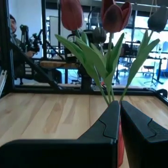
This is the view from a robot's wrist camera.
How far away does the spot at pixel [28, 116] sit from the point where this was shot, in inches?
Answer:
Roughly 21.6 inches.
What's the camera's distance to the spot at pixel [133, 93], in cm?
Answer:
That's 76.5 centimeters.
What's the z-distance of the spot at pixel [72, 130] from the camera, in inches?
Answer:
Approximately 18.2 inches.
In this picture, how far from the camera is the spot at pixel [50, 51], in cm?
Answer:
The camera is 201.3 centimeters from the spot at pixel [50, 51].
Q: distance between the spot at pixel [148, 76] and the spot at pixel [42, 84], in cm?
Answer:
Around 458.1 centimeters.
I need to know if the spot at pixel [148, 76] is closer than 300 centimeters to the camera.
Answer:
no
